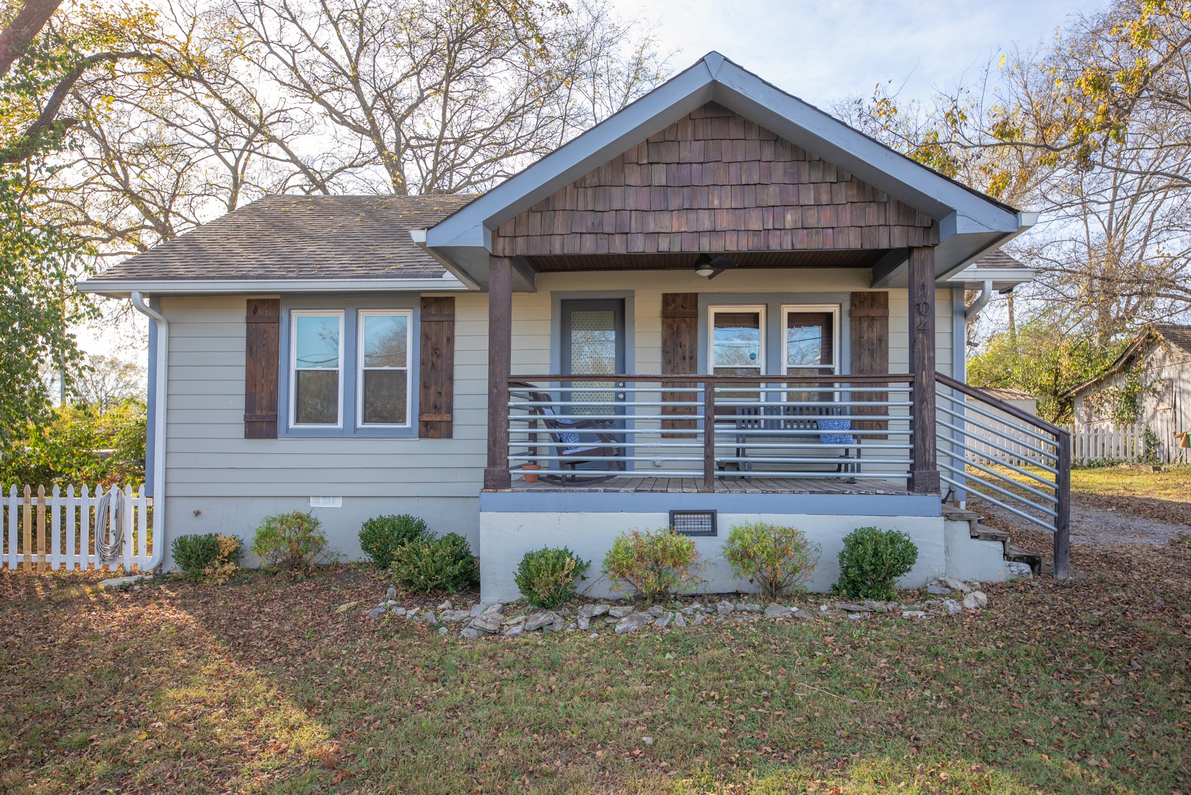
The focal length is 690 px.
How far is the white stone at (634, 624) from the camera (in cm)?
522.7
